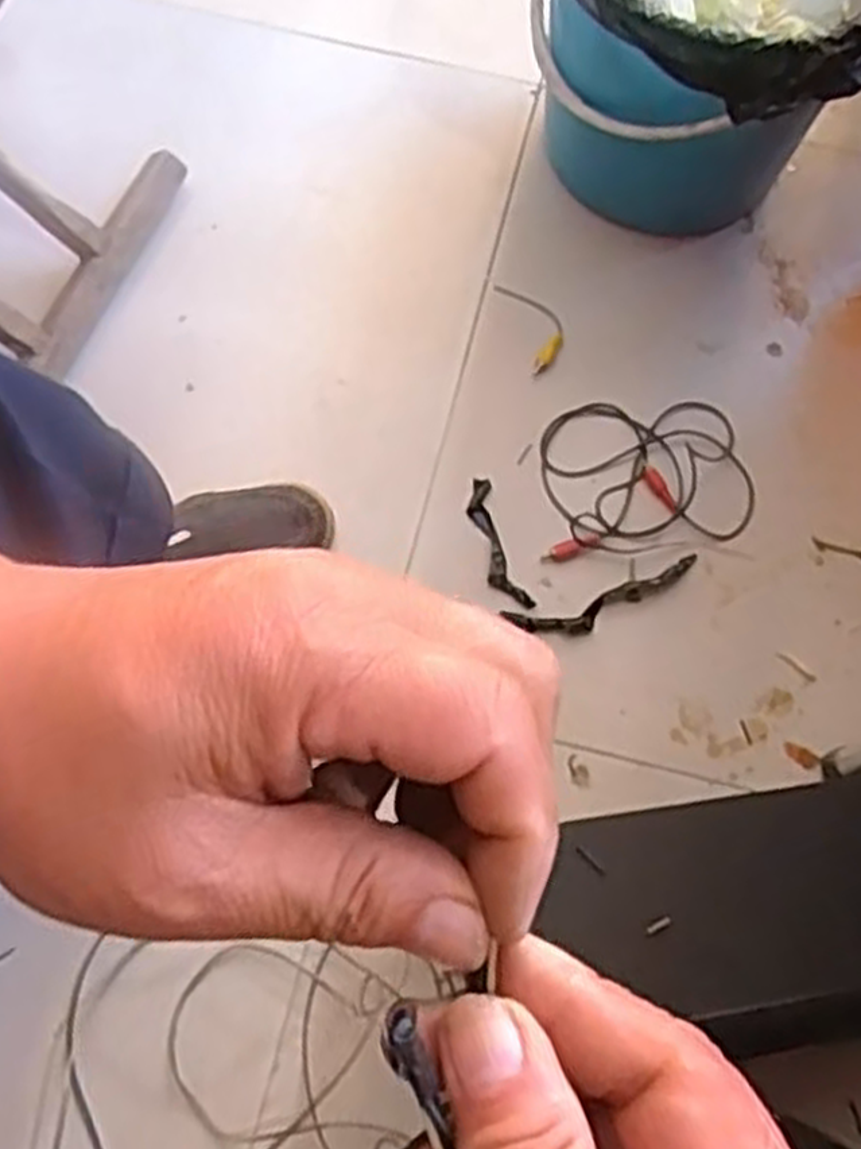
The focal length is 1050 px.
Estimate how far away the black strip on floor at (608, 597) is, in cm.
77.6
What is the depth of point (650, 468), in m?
0.80
